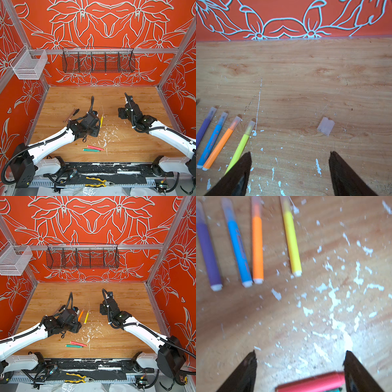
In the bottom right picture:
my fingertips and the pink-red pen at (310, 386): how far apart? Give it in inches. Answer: 5.6 inches
